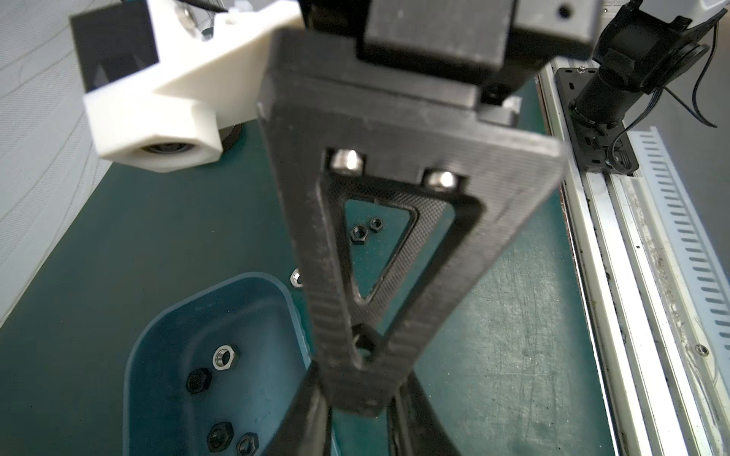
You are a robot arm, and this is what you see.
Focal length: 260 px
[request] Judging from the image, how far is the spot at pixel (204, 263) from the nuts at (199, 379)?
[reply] 13.1 cm
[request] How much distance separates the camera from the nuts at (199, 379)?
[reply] 27.9 cm
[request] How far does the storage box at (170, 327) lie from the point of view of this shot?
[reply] 27.0 cm
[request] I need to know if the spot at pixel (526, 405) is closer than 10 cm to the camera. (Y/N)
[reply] N
